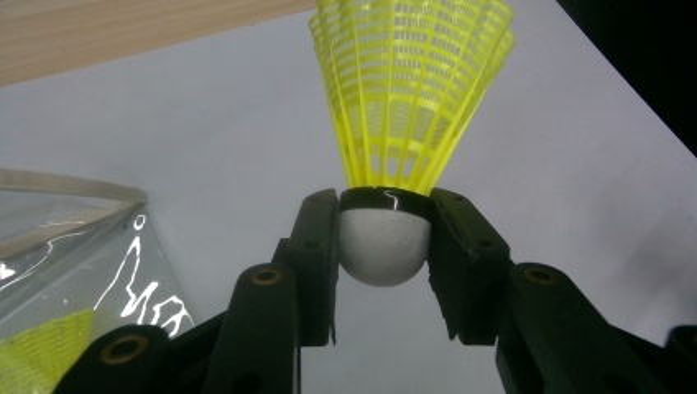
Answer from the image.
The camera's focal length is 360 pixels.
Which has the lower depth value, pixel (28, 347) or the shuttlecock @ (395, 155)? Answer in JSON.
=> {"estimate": "shuttlecock @ (395, 155)"}
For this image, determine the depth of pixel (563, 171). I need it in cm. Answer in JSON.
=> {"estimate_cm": 36.8}
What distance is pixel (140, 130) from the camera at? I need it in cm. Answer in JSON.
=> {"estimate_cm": 26.6}
